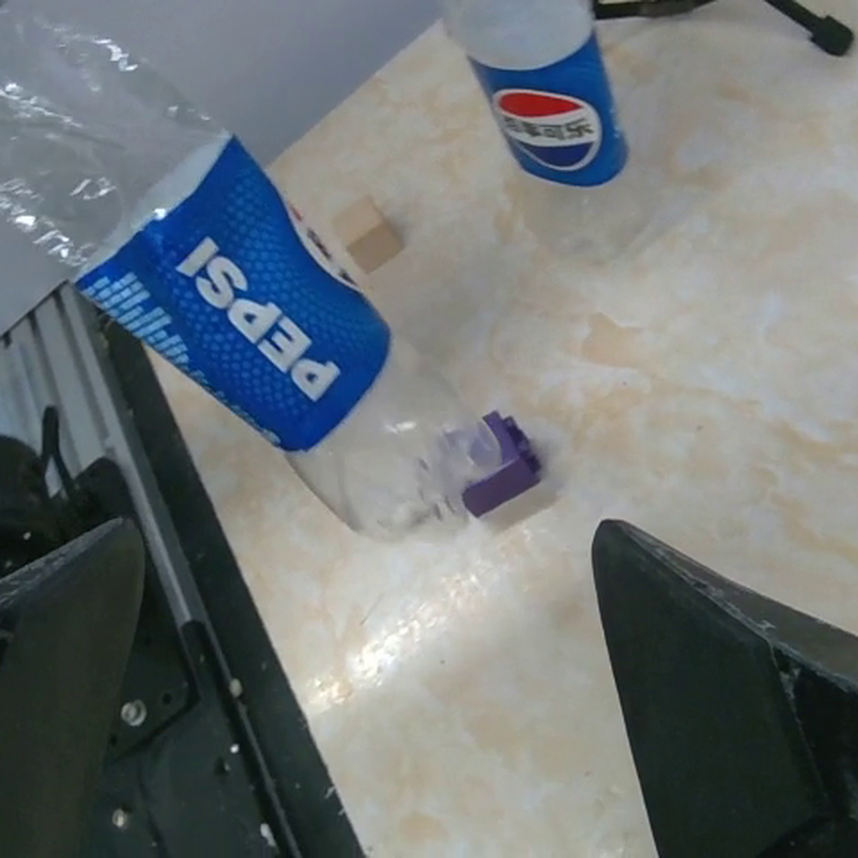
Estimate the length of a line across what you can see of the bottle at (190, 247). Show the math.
Physical size: about 5.8 cm
Edges: (122, 326), (261, 168)
Size in pixels = sqrt((261 - 122)^2 + (326 - 168)^2) = 210 px
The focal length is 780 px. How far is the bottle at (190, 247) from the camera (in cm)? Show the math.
Distance from the camera = focal length * physical size / size in pixels = 780 * 5.8 / 210 = 21.5 cm
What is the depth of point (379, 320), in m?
0.24
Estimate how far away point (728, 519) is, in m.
0.34
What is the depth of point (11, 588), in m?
0.11
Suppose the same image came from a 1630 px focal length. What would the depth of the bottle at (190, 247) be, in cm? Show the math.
Distance from the camera = focal length * physical size / size in pixels = 1630 * 5.8 / 210 = 45.0 cm
